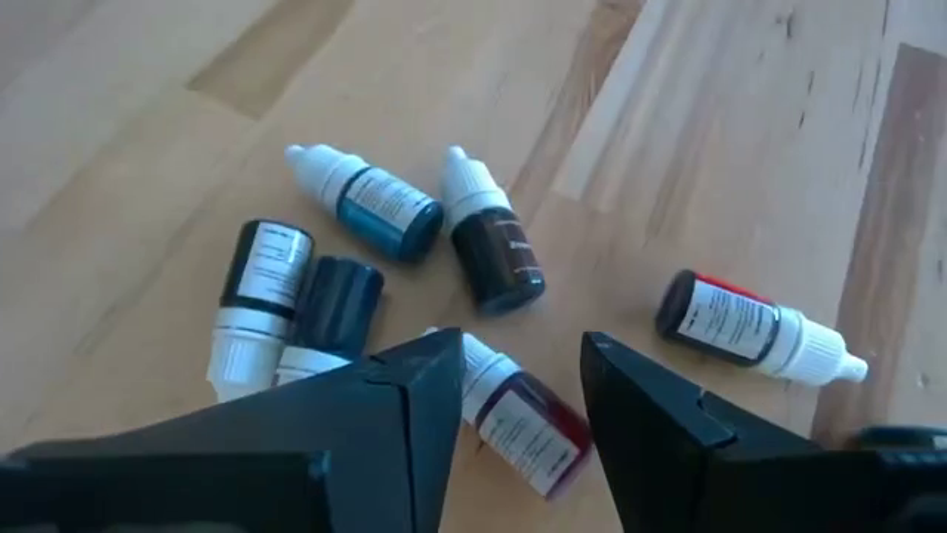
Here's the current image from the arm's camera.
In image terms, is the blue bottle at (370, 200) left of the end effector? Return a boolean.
True

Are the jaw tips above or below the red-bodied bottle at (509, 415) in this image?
Above

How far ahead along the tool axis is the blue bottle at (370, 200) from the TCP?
Approximately 2.8 cm

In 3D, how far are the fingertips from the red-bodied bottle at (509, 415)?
Approximately 1.5 cm

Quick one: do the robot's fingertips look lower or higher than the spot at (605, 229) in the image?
Lower

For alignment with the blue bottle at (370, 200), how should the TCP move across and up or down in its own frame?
Left 4.0 cm, up 2.8 cm

